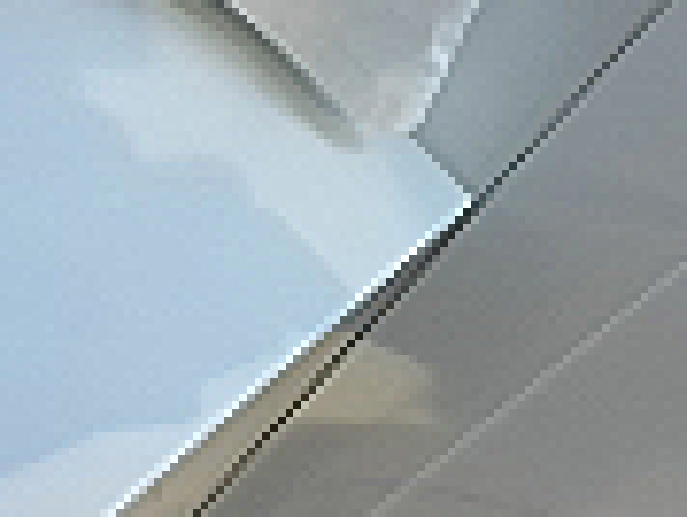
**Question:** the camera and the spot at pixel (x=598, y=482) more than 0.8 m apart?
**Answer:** No.

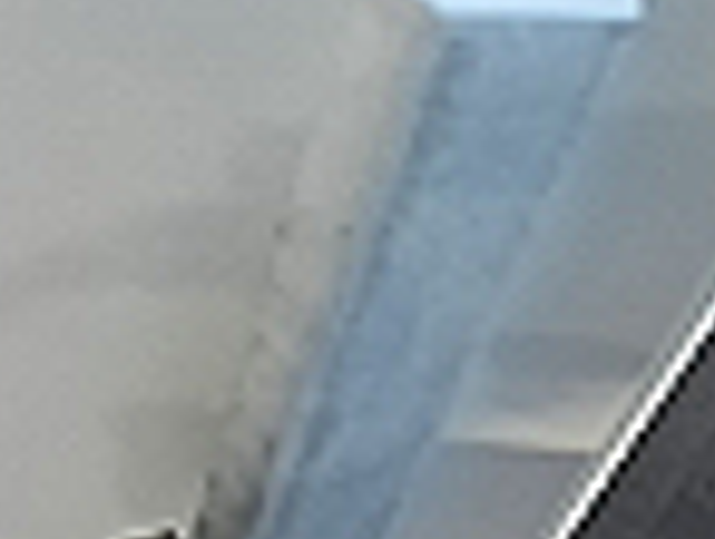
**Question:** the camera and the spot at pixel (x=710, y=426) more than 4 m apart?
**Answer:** No.

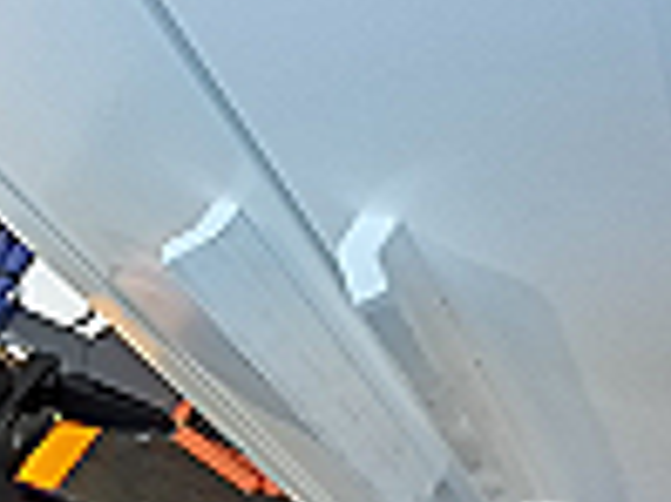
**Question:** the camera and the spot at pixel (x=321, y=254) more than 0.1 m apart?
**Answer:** Yes.

